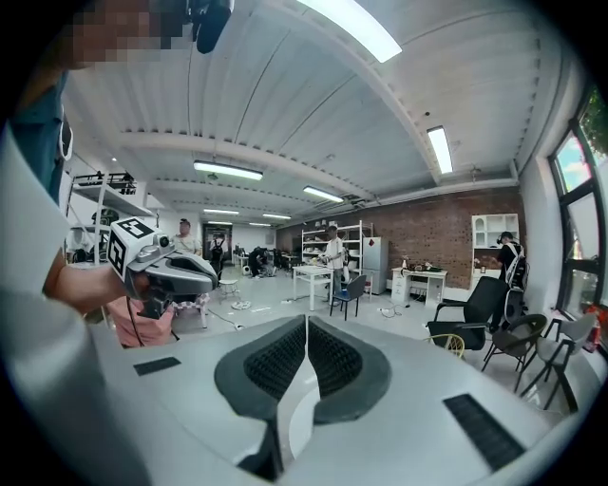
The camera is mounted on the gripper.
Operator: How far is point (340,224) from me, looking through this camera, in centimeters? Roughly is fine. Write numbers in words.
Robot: Five hundred seventy-three centimetres.
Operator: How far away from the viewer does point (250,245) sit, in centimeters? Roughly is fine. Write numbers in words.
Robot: Six hundred seventy-five centimetres.
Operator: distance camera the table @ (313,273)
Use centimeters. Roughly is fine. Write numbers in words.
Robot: Two hundred ninety-three centimetres.
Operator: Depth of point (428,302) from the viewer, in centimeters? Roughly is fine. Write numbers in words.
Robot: Two hundred sixty-eight centimetres.
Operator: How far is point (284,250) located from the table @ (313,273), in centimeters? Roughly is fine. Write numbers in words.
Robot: Four hundred sixty-seven centimetres.
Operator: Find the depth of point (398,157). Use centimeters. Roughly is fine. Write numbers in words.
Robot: Two hundred thirty-four centimetres.
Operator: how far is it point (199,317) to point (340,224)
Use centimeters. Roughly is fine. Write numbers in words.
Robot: Five hundred forty-one centimetres.
